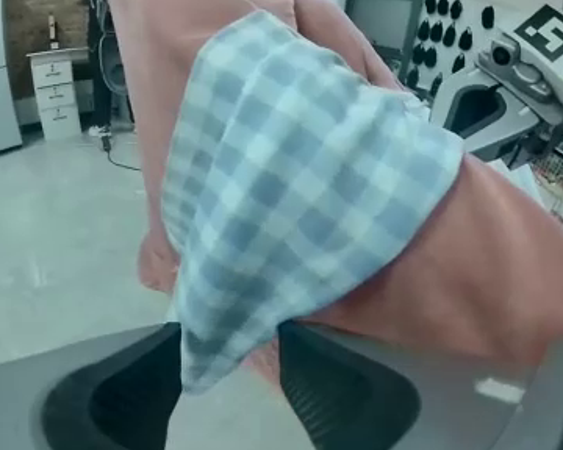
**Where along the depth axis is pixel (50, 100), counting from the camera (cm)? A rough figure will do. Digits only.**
116

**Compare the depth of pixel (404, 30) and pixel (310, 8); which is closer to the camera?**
pixel (310, 8)

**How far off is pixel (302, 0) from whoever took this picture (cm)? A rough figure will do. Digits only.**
46

